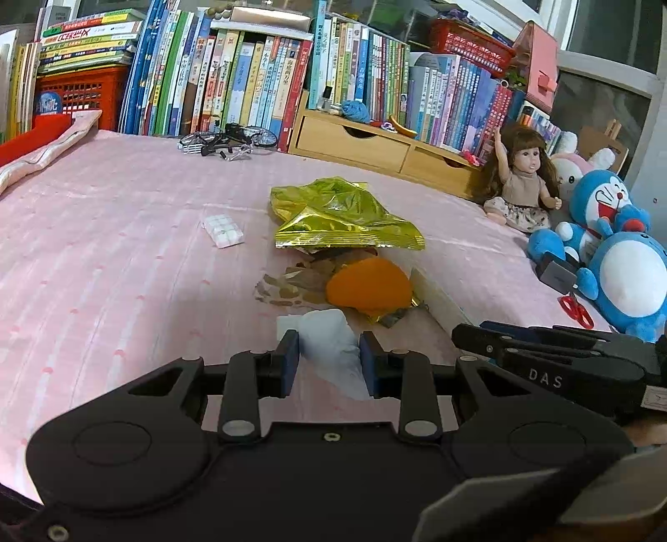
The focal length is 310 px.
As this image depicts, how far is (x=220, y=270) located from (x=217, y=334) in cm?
6.6

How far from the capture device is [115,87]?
0.410m

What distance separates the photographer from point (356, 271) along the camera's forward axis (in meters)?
0.226

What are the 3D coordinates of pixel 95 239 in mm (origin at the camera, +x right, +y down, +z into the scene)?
(-208, -21, 216)

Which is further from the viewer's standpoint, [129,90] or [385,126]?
[385,126]

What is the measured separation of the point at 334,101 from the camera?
597mm

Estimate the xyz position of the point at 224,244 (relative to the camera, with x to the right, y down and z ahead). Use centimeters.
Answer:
(-9.3, -1.7, 26.0)

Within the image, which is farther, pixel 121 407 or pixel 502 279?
pixel 502 279

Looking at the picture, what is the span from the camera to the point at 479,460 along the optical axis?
1.80 inches

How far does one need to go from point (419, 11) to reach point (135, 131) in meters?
0.795

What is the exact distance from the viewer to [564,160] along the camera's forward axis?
22.16 inches

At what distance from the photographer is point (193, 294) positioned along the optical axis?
208 millimetres

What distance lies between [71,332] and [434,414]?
0.674ft

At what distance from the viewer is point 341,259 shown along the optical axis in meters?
0.248

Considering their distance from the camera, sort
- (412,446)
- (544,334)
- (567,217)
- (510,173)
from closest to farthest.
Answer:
(412,446), (544,334), (567,217), (510,173)

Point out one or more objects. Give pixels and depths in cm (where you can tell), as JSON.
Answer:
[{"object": "orange peel", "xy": [369, 288], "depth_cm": 22.4}, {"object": "doll", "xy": [521, 179], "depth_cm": 58.6}, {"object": "small white blister pack", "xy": [222, 229], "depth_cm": 27.1}, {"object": "crumpled white tissue", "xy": [331, 344]}, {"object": "toy bicycle", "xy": [226, 142], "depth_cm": 49.6}, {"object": "gold foil snack bag", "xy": [337, 217], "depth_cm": 25.1}]

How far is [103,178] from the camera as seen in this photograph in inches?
12.03

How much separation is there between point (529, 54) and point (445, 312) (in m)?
0.790
